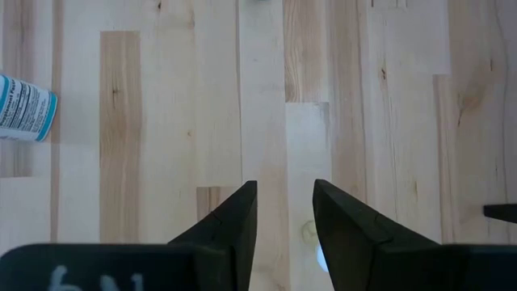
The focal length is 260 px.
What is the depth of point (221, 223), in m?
0.068
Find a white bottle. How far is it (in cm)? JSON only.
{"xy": [27, 102], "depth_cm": 21.1}
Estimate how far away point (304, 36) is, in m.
0.262
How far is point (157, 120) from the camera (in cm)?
24.9
